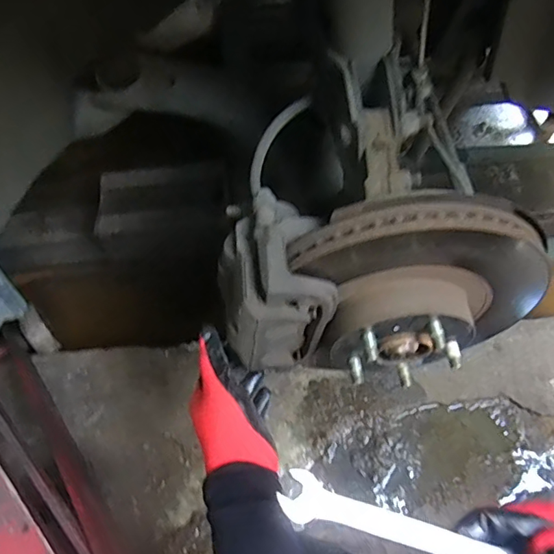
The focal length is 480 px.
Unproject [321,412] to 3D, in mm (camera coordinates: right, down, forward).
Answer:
(72, 220, 779)

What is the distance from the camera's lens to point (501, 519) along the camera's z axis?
331mm

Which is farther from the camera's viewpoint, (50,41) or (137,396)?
(137,396)

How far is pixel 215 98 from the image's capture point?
25.96 inches

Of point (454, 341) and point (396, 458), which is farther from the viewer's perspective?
point (396, 458)

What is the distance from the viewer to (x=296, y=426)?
77.5cm

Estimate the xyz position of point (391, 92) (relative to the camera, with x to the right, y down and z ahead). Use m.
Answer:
(0.095, -0.153, 0.398)

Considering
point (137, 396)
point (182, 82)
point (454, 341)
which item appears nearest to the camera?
point (454, 341)

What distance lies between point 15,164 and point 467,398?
2.371 feet

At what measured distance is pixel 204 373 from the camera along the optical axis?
0.438m

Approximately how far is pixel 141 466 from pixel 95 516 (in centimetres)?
14.8

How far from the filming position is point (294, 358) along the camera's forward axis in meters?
0.511

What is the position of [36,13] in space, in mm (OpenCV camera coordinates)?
(-232, -254, 464)

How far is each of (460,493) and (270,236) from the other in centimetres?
54.9

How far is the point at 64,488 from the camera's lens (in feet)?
1.986

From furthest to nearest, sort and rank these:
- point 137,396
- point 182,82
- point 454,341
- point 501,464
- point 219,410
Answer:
point 137,396, point 501,464, point 182,82, point 454,341, point 219,410

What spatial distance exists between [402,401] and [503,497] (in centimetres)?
19.1

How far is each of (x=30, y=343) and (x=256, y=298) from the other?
0.573 metres

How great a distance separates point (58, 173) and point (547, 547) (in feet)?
3.425

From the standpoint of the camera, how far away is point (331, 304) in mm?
419

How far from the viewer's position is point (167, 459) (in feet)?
2.507

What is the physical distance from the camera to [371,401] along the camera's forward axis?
783mm
